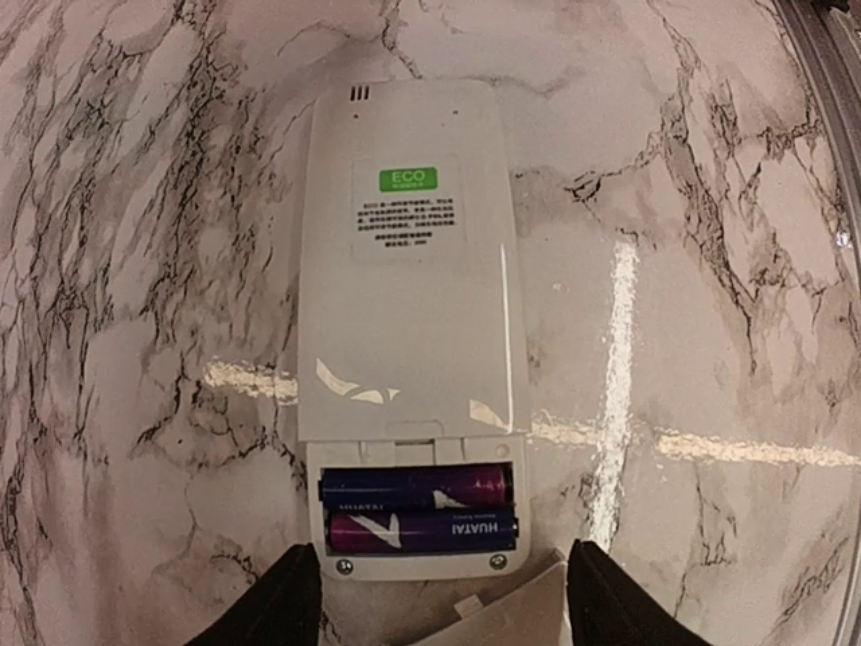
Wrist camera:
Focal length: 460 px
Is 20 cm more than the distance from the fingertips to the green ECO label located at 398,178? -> Yes.
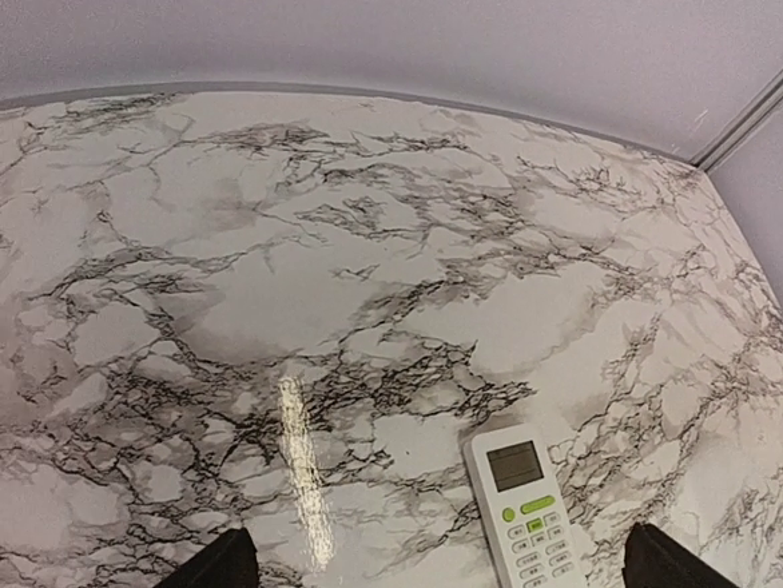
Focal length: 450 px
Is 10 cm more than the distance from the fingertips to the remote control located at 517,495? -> No.
